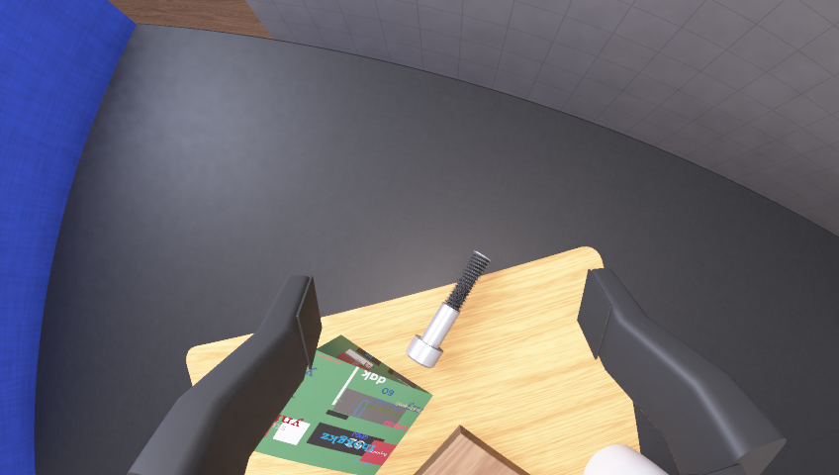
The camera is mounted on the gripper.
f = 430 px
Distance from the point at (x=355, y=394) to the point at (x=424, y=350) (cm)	6
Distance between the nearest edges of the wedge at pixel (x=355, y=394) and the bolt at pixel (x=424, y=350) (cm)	2
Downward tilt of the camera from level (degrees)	84
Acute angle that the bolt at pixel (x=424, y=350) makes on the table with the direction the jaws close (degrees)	58
